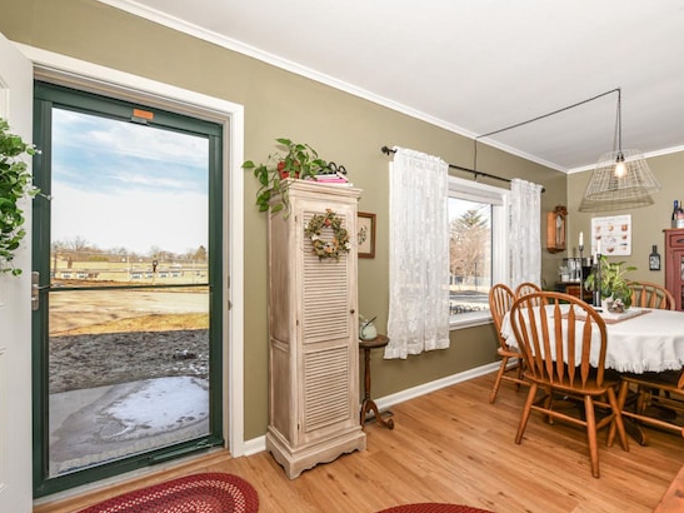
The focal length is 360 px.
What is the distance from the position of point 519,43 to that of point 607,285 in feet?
6.29

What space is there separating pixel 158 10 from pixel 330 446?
267 centimetres

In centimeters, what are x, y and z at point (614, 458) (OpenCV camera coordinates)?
(168, 124, 217)

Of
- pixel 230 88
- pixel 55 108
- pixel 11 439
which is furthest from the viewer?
pixel 230 88

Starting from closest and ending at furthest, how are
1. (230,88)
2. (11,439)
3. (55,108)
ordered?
(11,439), (55,108), (230,88)

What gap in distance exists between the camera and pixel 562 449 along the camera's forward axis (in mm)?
2290

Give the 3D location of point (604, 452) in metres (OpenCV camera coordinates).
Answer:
(1.67, 1.25, 2.25)

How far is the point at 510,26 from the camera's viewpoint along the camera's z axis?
2076mm

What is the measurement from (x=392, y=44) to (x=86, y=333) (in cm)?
259

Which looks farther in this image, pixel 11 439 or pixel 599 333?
pixel 599 333

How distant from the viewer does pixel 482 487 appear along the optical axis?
1.92m

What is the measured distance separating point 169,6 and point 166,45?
19 cm

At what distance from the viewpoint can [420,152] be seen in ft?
10.8

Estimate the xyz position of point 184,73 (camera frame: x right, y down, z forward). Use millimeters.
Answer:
(-919, -1070, 2104)

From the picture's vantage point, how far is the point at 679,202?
4056 millimetres

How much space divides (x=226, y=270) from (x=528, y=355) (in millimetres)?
2036

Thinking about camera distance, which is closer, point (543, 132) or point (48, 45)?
point (48, 45)

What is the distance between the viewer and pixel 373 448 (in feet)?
7.62

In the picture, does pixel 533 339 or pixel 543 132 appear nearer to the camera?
pixel 533 339

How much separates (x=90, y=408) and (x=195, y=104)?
6.89 feet

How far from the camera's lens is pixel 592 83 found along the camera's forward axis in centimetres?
268

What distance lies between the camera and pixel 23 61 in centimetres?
162

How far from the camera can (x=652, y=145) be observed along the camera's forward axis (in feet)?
13.4
